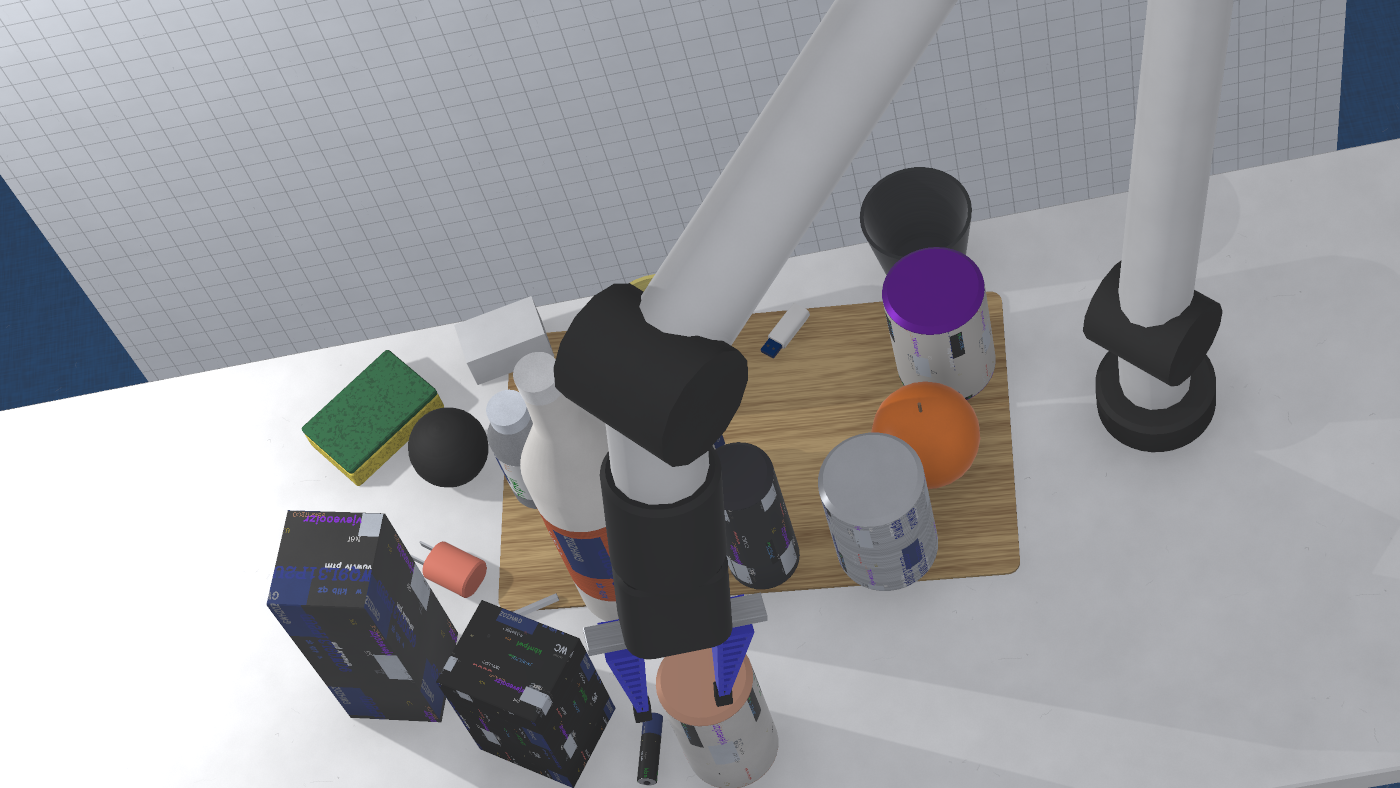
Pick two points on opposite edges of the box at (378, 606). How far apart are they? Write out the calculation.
Actual size ≈ 9.9 cm
Opposite edges: (303, 653), (424, 579)
Apparent size = √((424 - 303)² + (653 - 579)²) = 142 px
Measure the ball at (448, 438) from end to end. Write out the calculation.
Actual size ≈ 5.9 cm
Opposite edges: (448, 407), (448, 486)
Apparent size = 486 - 407 = 79 px
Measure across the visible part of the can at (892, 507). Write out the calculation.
Actual size ≈ 7.2 cm
Opposite edges: (829, 526), (929, 497)
Apparent size = √((929 - 829)² + (526 - 497)²) = 104 px
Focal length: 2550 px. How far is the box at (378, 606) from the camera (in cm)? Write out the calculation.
Distance from the camera = focal length × actual size / apparent size = 2550 × 9.9 / 142 = 177.8 cm
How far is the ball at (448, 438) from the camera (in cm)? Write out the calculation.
Distance from the camera = focal length × actual size / apparent size = 2550 × 5.9 / 79 = 190.4 cm
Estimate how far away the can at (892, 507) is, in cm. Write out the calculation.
Distance from the camera = focal length × actual size / apparent size = 2550 × 7.2 / 104 = 176.5 cm
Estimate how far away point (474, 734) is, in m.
1.804
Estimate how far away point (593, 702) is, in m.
1.788
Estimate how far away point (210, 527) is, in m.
1.968
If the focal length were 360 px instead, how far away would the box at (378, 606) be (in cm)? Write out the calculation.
Distance from the camera = focal length × actual size / apparent size = 360 × 9.9 / 142 = 25.1 cm
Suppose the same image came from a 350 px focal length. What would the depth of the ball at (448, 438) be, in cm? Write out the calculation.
Distance from the camera = focal length × actual size / apparent size = 350 × 5.9 / 79 = 26.1 cm
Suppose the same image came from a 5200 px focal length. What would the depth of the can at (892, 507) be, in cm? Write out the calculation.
Distance from the camera = focal length × actual size / apparent size = 5200 × 7.2 / 104 = 360.0 cm
